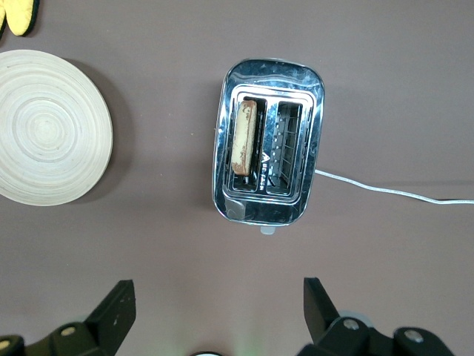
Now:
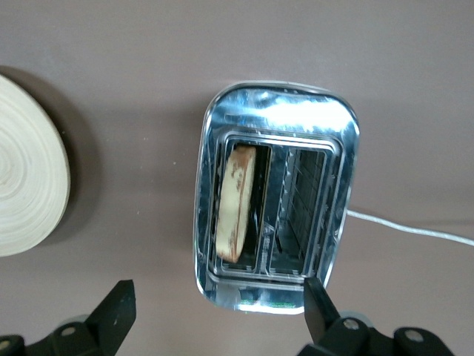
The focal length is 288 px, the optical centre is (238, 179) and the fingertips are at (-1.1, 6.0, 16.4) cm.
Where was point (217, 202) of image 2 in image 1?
[231, 137]
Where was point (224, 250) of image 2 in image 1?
[237, 161]
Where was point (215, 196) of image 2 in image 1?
[229, 133]
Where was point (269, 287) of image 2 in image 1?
[266, 202]
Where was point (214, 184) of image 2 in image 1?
[229, 124]
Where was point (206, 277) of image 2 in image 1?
[221, 192]
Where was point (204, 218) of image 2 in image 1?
[221, 149]
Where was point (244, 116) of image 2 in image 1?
[249, 78]
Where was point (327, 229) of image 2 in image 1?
[306, 159]
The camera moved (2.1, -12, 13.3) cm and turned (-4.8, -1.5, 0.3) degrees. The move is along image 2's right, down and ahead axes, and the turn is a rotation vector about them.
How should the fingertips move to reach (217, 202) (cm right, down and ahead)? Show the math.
Match in image 1: (231, 137)
Lens distortion: small
With the camera's turn undone = (231, 137) rotated by (4.8, 1.5, -0.3) degrees = (238, 112)
Parallax in y = 112 − 202 = -90 px
Pixels from centre = 112 − 179 = -67 px
Depth = (focal length × move down − pixels from centre × move ahead) / parallax = (288 × (-12) − (-67) × 13.3) / (-90) = (-3456 − (-891.1)) / (-90) = -2564.9 / (-90) = 28.5 cm
Right of the camera = (x − centre x) × depth / focal length = (217 − 238) × 28.5 / 288 = -2.1 cm
Down from the camera = (y − centre y) × depth / focal length = (202 − 179) × 28.5 / 288 = 2.3 cm
Offset = (right, down, depth) − fingertips = (-2.1, 2.3, 28.5) − (-1.1, 6.0, 16.4) = (-1.0, -3.7, 12.1) cm
Is that point where the fingertips would close? no
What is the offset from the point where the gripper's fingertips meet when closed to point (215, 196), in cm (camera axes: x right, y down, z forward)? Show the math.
Match in image 1: (229, 133)
Lens distortion: small
With the camera's turn undone = (229, 133) rotated by (4.8, 1.5, -0.3) degrees = (236, 108)
Parallax in y = 108 − 196 = -88 px
Pixels from centre = 108 − 179 = -71 px
Depth = (focal length × move down − pixels from centre × move ahead) / parallax = (288 × (-12) − (-71) × 13.3) / (-88) = (-3456 − (-944.3)) / (-88) = -2511.7 / (-88) = 28.5 cm
Right of the camera = (x − centre x) × depth / focal length = (215 − 238) × 28.5 / 288 = -2.3 cm
Down from the camera = (y − centre y) × depth / focal length = (196 − 179) × 28.5 / 288 = 1.7 cm
Offset = (right, down, depth) − fingertips = (-2.3, 1.7, 28.5) − (-1.1, 6.0, 16.4) = (-1.2, -4.3, 12.1) cm
Is that point where the fingertips would close? no
